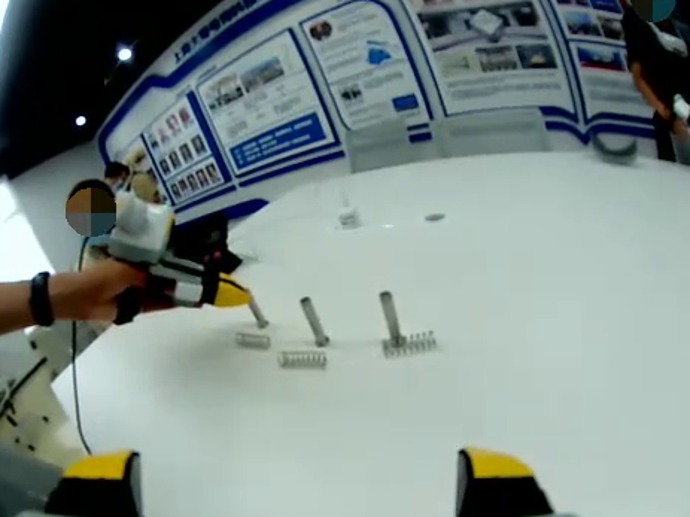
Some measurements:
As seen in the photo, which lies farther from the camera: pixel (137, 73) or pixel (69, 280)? pixel (137, 73)
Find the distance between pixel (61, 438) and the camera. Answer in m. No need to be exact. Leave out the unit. 1.2
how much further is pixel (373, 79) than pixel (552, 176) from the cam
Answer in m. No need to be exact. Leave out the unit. 1.3
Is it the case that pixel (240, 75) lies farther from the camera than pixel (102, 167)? no
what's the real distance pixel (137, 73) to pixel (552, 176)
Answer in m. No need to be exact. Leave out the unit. 3.9
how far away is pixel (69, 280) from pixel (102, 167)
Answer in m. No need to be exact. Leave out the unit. 4.8
